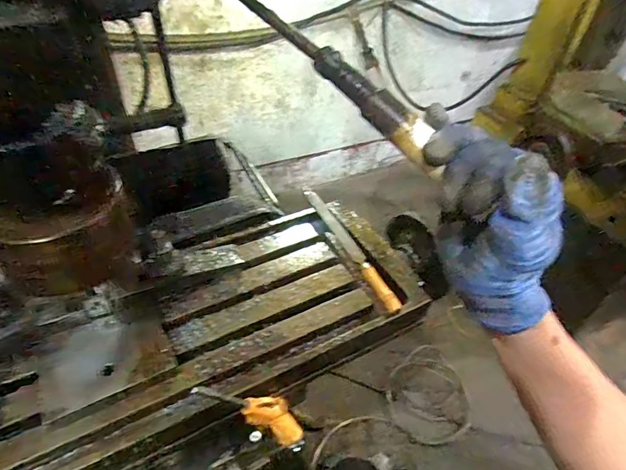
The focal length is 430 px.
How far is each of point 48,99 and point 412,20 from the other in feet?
6.541

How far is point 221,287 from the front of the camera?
22.33 inches

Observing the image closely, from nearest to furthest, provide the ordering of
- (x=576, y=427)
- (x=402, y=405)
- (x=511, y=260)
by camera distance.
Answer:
(x=511, y=260) < (x=576, y=427) < (x=402, y=405)

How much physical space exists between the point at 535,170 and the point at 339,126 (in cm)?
185.1

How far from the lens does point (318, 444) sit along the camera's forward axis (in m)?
1.066

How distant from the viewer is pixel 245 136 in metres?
1.833

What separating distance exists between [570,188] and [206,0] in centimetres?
124.8

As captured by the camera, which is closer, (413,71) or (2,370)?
(2,370)

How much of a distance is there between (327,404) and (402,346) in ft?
1.019

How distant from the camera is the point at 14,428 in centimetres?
43.0

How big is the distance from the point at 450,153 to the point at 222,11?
143.9cm

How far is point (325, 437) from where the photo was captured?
1.074 m

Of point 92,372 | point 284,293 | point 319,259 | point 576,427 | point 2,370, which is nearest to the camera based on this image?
point 576,427

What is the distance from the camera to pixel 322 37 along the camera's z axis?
5.752 feet

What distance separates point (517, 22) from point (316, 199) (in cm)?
179.0

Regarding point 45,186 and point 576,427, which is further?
point 45,186

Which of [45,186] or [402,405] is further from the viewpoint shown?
[402,405]

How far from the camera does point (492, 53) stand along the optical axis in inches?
83.52

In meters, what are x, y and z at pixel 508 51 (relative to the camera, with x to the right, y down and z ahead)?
(0.951, -0.892, 2.074)

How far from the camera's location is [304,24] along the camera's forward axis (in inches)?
67.31

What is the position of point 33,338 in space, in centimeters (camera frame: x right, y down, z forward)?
(-29.9, 11.0, 45.5)

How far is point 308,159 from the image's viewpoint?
2.031 m

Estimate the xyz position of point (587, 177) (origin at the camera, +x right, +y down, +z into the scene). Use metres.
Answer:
(0.668, -0.139, 1.036)
